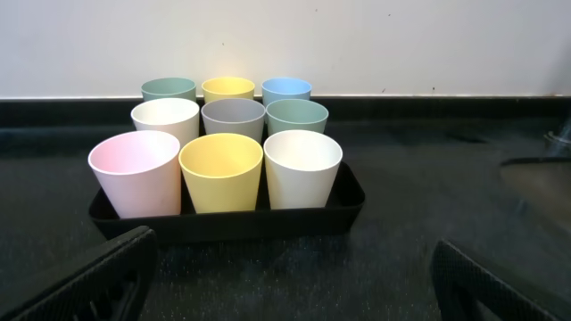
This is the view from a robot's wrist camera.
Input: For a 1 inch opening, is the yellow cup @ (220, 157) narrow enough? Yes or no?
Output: No
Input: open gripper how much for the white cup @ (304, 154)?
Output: Approx. 2.5 inches
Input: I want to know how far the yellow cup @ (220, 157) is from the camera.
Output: Approx. 11.6 inches
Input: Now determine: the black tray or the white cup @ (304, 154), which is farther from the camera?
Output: The white cup
